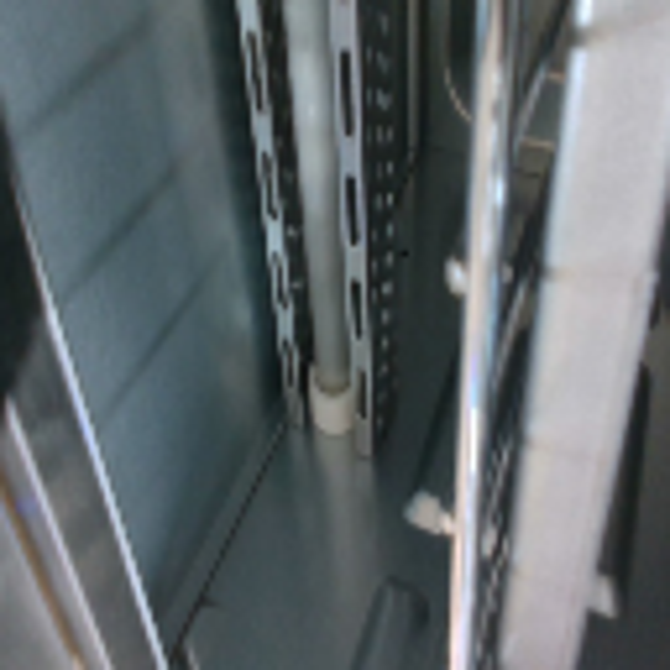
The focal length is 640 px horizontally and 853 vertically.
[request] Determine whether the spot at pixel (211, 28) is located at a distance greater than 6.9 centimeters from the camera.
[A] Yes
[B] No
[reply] A
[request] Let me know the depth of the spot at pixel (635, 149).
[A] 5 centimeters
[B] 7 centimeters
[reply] B
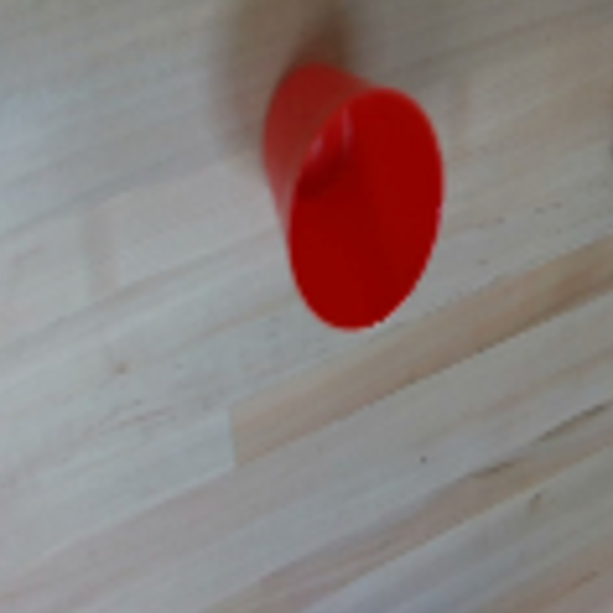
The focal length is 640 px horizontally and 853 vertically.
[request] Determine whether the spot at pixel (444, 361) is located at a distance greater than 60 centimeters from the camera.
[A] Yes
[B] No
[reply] B
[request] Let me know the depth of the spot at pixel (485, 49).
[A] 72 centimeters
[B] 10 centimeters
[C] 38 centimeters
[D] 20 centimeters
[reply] C
